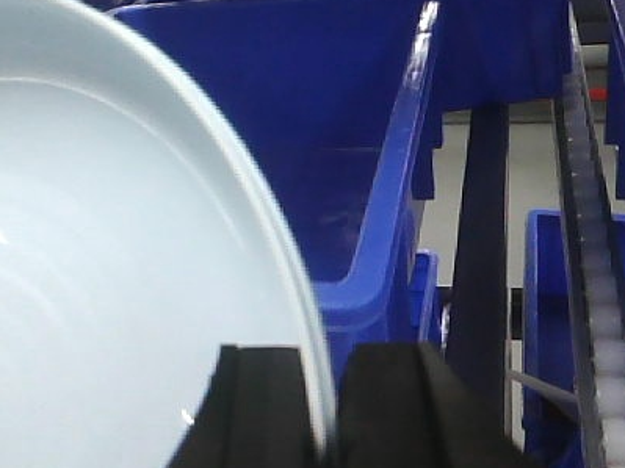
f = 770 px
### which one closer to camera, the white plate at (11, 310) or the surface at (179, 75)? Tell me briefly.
Should be the surface at (179, 75).

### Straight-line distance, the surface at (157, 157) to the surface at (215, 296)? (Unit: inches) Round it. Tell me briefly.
approx 1 in

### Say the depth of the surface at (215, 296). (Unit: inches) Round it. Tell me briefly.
Its depth is about 6 in.

